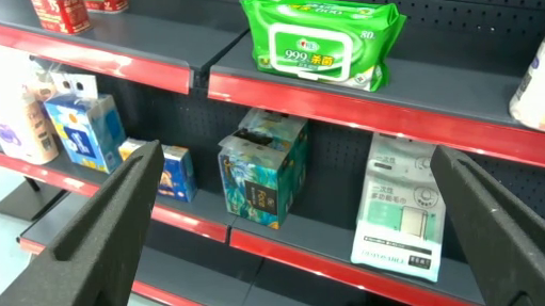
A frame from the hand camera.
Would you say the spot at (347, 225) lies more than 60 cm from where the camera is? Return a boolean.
true
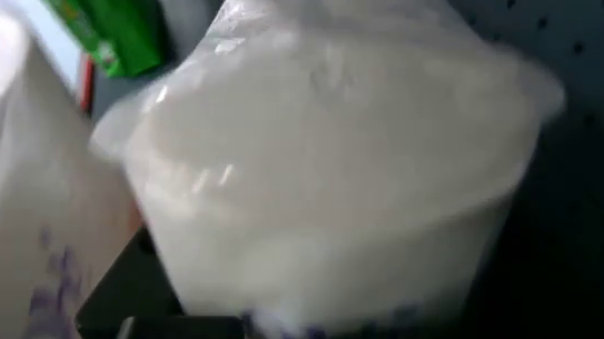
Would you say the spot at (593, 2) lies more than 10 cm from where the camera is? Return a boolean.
true
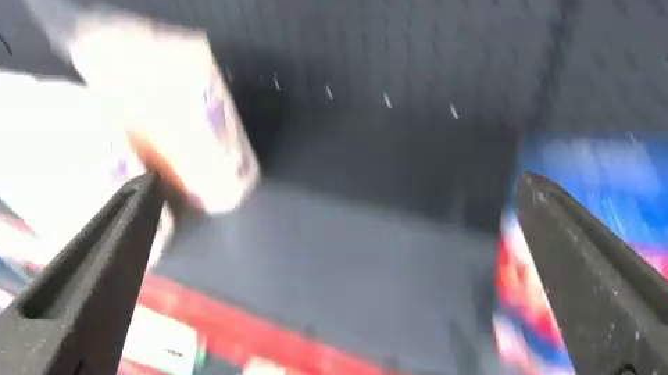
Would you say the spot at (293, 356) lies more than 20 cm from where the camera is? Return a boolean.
true
